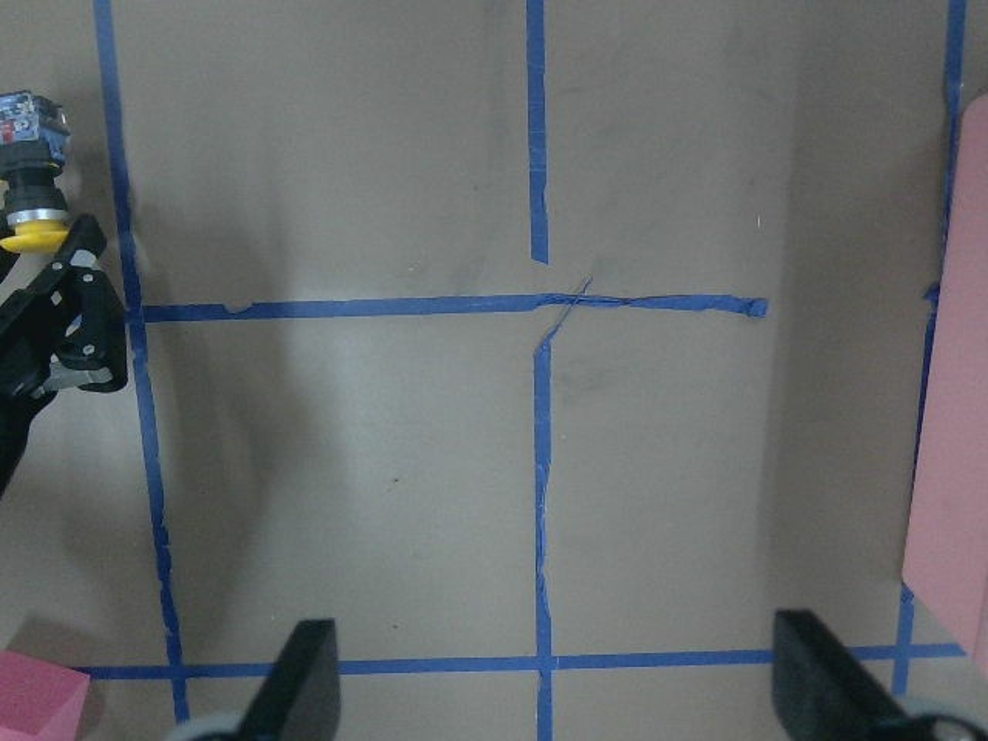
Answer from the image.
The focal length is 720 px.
<question>In the wrist camera image, does the gripper need to move up or down to point straight at the pink cube at (42,695)?</question>
<answer>down</answer>
<question>From the fingertips, how far forward (along the gripper axis) is the pink cube at (42,695)? (Unit: centimeters) Round it.</question>
<answer>27cm</answer>
<question>Exercise: find the lateral displacement from the fingertips to the pink cube at (42,695). (Unit: centimeters) Round it.</question>
<answer>31cm to the left</answer>
